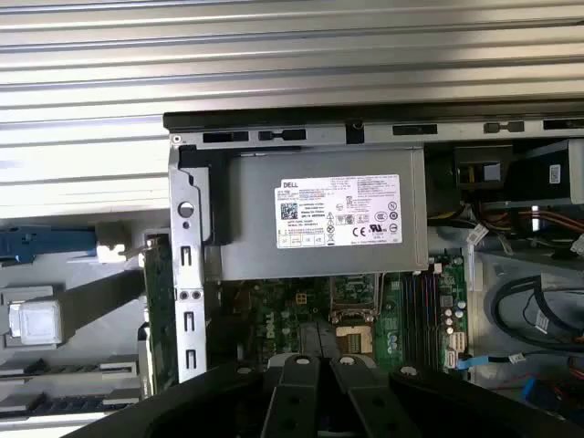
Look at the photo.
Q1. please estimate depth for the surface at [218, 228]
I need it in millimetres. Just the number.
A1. 213

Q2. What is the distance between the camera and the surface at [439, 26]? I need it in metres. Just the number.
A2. 0.377

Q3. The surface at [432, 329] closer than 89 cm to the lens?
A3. Yes

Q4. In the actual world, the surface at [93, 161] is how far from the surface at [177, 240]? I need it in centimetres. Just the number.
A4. 23.4

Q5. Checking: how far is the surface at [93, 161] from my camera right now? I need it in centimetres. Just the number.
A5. 37.6

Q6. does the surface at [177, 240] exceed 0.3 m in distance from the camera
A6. No

